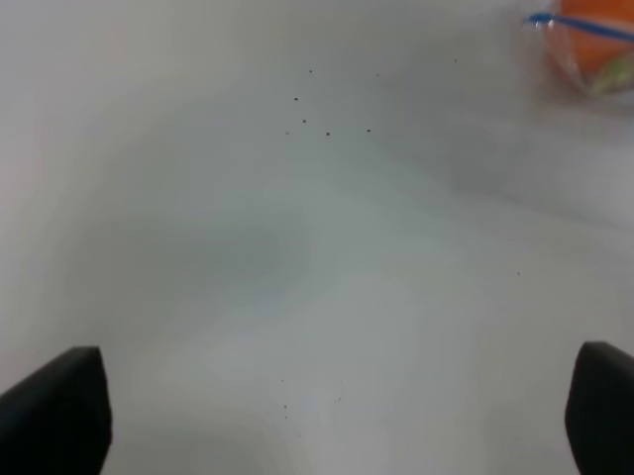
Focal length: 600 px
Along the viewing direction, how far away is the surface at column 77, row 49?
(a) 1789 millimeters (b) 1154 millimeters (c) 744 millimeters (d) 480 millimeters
(d) 480 millimeters

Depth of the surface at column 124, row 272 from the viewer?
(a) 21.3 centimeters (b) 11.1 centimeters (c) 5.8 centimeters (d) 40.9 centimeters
(d) 40.9 centimeters

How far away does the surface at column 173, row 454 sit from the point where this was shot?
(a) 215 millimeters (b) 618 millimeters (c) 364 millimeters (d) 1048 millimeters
(c) 364 millimeters

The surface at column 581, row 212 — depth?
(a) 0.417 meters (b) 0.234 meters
(a) 0.417 meters

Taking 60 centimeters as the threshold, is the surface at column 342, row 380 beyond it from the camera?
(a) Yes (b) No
(b) No

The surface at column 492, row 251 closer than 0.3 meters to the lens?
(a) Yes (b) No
(b) No

